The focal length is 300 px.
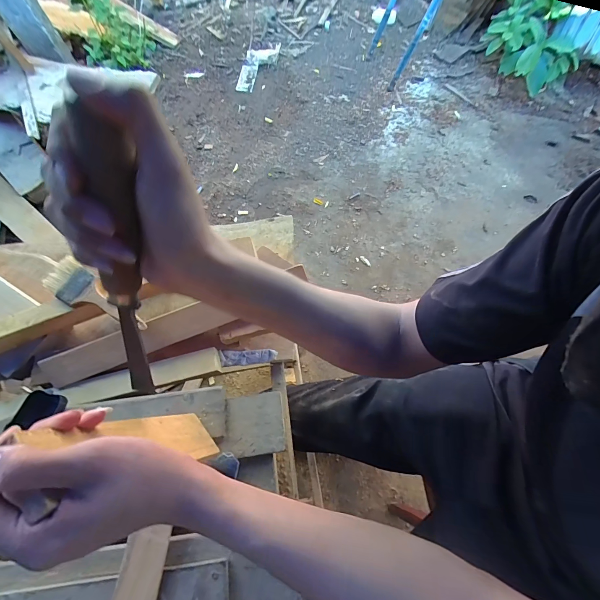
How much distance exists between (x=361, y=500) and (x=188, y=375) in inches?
31.26

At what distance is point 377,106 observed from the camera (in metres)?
1.67

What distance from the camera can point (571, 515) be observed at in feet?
0.82

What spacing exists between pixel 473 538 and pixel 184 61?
256.0 cm

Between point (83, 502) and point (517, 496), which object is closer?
point (83, 502)

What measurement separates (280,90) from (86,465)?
2106mm

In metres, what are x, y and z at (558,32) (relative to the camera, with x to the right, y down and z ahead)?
(1.231, -1.273, 1.434)

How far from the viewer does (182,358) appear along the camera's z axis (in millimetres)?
473

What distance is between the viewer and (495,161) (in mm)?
1487

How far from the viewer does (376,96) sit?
5.508ft

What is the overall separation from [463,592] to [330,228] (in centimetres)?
129.9

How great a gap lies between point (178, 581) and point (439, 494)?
0.35 metres

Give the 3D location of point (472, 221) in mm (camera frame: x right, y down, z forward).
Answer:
(786, -356, 1370)

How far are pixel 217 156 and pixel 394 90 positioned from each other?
3.374 feet

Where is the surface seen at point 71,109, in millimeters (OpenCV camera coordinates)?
(-115, -96, 152)

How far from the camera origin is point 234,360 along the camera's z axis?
0.49m

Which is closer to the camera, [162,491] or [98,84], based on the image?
[98,84]

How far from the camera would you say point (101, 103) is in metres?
0.14

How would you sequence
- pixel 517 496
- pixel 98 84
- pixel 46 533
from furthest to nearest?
pixel 517 496 → pixel 46 533 → pixel 98 84

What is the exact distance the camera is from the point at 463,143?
60.65 inches

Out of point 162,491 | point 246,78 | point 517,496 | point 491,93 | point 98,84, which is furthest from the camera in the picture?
point 246,78

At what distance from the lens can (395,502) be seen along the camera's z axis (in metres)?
0.94

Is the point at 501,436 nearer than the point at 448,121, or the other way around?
the point at 501,436
